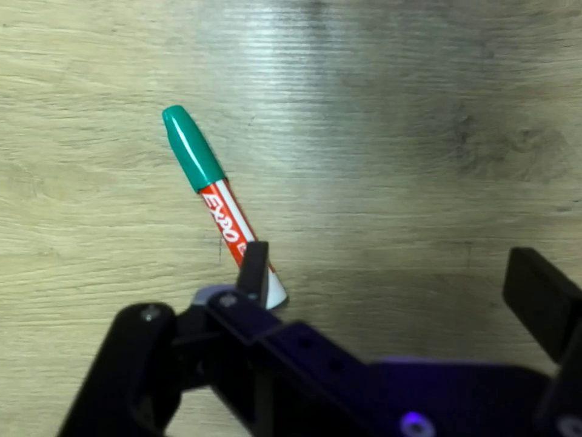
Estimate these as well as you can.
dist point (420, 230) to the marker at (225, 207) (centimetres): 12.1
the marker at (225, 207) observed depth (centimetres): 27.1
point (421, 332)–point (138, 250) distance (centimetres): 18.8
